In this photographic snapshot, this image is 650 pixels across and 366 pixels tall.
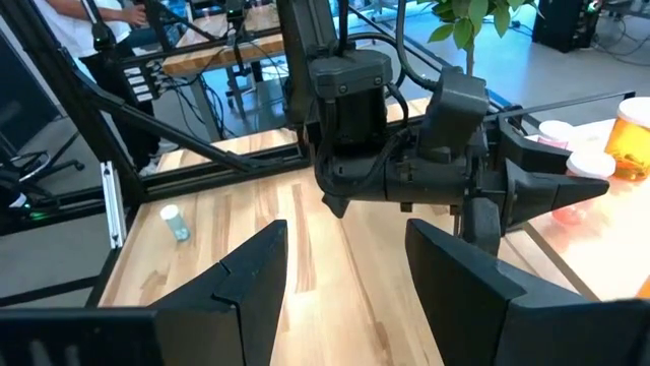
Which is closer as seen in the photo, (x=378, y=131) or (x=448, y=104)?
(x=448, y=104)

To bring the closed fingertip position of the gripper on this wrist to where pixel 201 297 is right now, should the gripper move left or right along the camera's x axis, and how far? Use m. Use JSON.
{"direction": "left", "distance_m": 0.032}

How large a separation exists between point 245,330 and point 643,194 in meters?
0.379

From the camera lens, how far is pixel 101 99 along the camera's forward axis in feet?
1.728

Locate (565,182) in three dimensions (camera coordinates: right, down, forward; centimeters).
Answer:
(16.7, 0.1, 22.5)

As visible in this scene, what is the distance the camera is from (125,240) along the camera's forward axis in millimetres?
576

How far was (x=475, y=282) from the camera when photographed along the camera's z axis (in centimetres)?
6.9

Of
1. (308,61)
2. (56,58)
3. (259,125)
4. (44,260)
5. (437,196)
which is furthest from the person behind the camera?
(259,125)

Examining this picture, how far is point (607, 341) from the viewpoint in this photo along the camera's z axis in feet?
0.138

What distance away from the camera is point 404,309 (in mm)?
396

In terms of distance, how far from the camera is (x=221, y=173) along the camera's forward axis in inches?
26.36

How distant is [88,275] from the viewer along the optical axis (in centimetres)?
174.5

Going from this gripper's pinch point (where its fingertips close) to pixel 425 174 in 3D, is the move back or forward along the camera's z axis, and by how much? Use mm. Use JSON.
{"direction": "forward", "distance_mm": 147}

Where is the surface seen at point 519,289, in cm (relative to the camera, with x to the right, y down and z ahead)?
(3.8, 2.1, 6.3)

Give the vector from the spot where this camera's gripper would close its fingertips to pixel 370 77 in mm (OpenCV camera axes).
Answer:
(23, -92, 127)

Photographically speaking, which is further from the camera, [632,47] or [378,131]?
[632,47]

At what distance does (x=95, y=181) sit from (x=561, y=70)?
3.808 metres

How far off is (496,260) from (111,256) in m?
0.625

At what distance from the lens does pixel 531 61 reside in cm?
291.4

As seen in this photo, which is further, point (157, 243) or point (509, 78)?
point (509, 78)

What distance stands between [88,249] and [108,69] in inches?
41.15

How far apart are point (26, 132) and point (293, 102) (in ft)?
12.543

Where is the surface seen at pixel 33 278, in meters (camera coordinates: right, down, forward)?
(-1.585, 0.534, 1.788)

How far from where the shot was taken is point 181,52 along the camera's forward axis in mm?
1557

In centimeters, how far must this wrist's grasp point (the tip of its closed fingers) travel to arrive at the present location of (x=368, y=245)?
38.6

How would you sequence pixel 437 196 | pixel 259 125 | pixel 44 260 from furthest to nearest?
pixel 259 125 > pixel 44 260 > pixel 437 196

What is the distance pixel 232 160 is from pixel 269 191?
9.5 cm
